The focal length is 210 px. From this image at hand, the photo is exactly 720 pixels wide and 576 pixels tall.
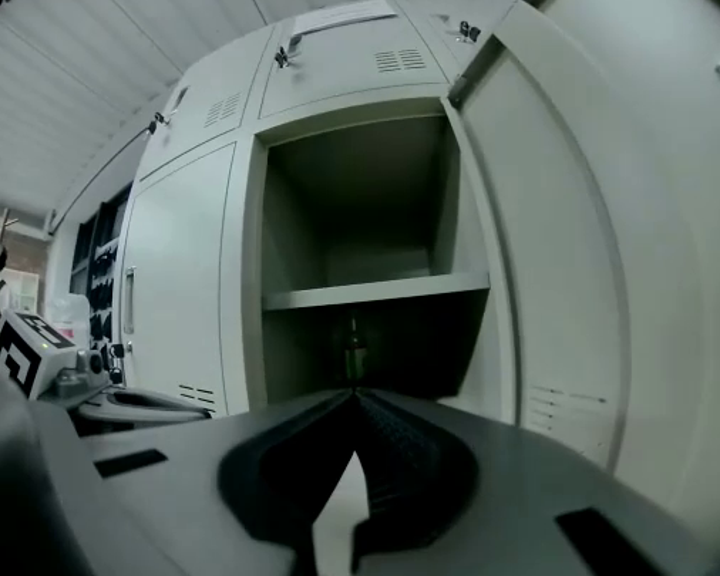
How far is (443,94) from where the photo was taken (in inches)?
7.59

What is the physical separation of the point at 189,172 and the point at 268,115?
0.467ft

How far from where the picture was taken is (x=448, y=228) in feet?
1.122

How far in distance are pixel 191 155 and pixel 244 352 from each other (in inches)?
12.27

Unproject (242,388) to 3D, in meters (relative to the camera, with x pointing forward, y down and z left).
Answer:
(0.190, 0.103, 0.119)

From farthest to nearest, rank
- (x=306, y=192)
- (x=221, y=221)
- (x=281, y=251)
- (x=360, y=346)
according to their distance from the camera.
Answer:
1. (x=360, y=346)
2. (x=306, y=192)
3. (x=281, y=251)
4. (x=221, y=221)

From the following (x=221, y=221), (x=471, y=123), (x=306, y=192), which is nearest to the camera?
(x=471, y=123)

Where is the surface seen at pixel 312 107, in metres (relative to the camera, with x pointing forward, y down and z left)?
(0.221, -0.229, 0.060)

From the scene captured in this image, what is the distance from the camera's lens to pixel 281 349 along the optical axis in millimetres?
294

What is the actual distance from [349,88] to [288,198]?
7.66 inches

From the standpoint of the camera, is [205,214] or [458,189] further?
[458,189]

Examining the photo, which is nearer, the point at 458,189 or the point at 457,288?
the point at 457,288

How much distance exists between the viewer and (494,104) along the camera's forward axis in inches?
5.67

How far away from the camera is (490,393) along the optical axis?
0.723ft

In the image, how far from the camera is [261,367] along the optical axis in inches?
8.32

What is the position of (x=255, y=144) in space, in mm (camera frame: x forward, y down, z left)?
(233, -187, 136)

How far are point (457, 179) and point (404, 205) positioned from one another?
8.90 inches

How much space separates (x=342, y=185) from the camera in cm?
38.0

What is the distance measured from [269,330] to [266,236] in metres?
0.126

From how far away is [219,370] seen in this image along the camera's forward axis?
197 millimetres

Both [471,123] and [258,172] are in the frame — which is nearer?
[471,123]

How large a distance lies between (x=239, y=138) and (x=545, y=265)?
0.371m

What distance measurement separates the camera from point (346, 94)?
0.215 metres
